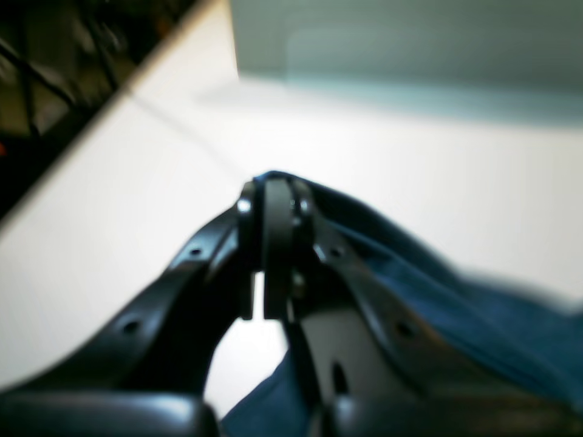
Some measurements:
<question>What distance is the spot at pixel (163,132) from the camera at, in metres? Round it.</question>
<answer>0.58 m</answer>
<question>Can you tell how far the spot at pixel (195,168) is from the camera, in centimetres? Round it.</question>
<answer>50 cm</answer>
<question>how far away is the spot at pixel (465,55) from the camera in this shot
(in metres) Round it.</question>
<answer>0.58 m</answer>
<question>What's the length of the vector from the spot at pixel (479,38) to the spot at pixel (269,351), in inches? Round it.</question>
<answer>23 in</answer>
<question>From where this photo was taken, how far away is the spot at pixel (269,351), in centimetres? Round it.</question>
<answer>30 cm</answer>
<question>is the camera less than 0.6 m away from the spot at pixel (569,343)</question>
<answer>Yes</answer>
